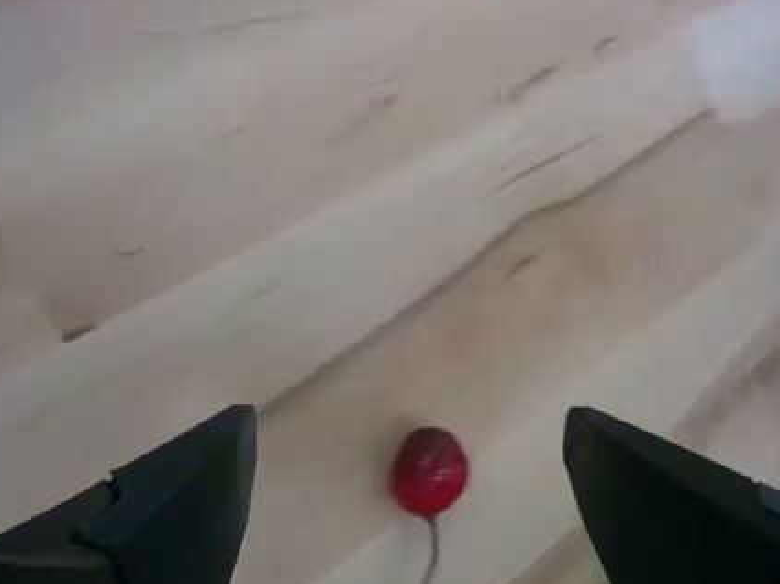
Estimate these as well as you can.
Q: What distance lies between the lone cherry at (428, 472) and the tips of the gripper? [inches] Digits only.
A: 2.1
